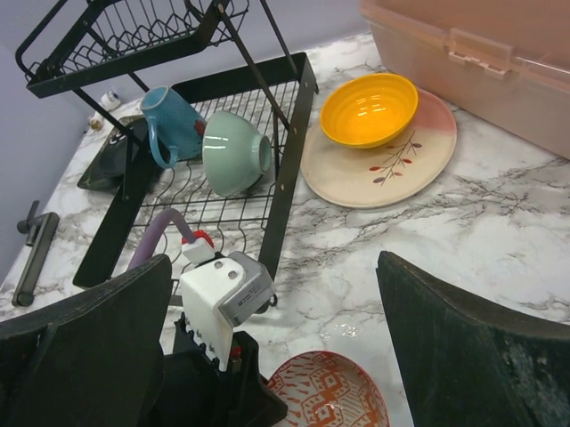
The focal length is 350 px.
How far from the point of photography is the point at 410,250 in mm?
393

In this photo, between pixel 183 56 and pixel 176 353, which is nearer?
pixel 176 353

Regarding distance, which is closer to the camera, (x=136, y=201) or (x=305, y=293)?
(x=305, y=293)

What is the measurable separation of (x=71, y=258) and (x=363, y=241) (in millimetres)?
531

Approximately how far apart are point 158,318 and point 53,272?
2.066ft

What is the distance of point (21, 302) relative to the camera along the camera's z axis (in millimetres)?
596

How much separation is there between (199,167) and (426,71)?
387mm

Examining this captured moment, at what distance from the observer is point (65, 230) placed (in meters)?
0.683

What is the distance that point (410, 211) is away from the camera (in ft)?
1.368

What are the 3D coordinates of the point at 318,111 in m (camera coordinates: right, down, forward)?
(0.051, -0.170, 0.572)

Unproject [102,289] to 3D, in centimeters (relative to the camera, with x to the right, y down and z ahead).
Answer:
(-5.5, 2.2, 10.4)

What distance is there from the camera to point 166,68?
2.559 feet

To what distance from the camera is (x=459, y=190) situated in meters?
0.406

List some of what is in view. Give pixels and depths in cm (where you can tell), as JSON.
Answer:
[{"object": "black wire dish rack", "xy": [285, 170]}, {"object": "beige-pink plate", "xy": [392, 173], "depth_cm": 44.5}, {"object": "orange bowl", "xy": [370, 108], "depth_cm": 48.5}, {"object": "big pink plastic box", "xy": [481, 53], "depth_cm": 34.7}, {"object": "mint-green bowl", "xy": [233, 151], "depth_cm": 44.5}, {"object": "blue mug", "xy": [170, 124], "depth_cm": 54.6}]

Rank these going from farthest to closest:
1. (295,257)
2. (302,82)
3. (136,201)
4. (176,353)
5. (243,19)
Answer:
(243,19)
(136,201)
(302,82)
(295,257)
(176,353)

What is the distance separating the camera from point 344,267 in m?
0.414

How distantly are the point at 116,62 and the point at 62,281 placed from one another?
1.406ft

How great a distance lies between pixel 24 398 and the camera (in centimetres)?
6.6
